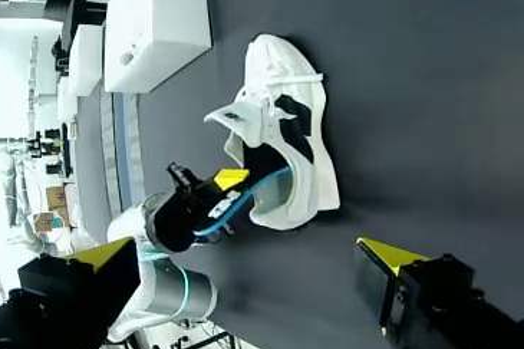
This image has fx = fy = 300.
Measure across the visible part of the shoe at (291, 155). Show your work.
Actual size ≈ 24.9 cm
Opposite edges: (245, 61), (318, 211)
Size in pixels = sqrt((318 - 245)^2 + (211 - 61)^2) = 167 px
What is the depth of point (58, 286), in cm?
6.3
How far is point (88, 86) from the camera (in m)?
1.603
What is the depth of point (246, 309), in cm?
57.6
